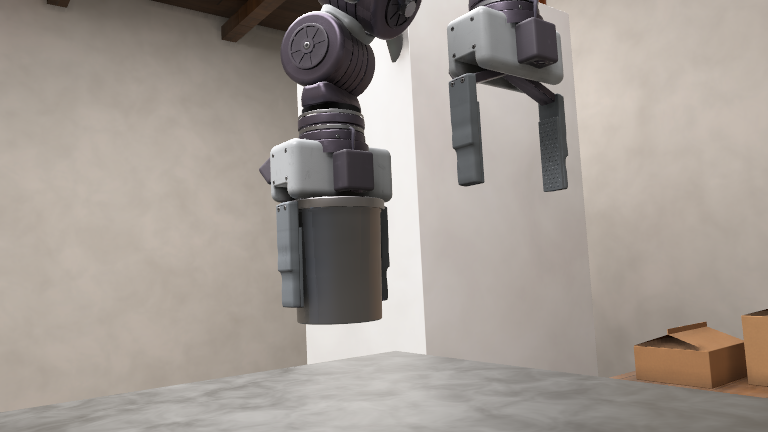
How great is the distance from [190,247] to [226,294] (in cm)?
44.6

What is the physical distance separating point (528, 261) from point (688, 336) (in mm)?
467

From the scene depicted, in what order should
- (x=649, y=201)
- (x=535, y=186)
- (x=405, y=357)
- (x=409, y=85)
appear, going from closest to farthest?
(x=405, y=357) < (x=409, y=85) < (x=535, y=186) < (x=649, y=201)

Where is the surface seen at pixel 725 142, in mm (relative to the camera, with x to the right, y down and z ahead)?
(1415, -304, 2415)

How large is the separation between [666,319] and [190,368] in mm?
3148

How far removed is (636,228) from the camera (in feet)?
8.920

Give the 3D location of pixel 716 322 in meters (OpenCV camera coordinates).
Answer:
(1.387, 0.444, 2.431)

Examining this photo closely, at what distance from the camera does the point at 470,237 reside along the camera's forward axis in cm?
162.8

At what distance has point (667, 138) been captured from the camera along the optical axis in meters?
2.609

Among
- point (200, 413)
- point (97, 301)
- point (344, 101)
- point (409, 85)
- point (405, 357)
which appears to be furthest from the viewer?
point (97, 301)

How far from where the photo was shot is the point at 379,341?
1648mm

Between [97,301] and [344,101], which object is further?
[97,301]

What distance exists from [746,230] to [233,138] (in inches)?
138.15

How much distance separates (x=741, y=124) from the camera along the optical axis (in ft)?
7.767

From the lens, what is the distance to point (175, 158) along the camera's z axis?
4.274m

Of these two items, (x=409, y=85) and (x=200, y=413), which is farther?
(x=409, y=85)

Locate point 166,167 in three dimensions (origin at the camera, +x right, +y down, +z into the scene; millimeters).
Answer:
(-1577, -352, 4228)

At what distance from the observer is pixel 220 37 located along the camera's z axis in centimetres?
458.7

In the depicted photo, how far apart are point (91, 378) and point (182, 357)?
0.593m

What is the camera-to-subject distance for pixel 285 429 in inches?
20.76

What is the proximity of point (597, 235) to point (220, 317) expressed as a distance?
278.9 cm

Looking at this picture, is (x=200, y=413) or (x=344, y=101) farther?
(x=200, y=413)

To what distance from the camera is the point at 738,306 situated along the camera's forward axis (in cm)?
236.5
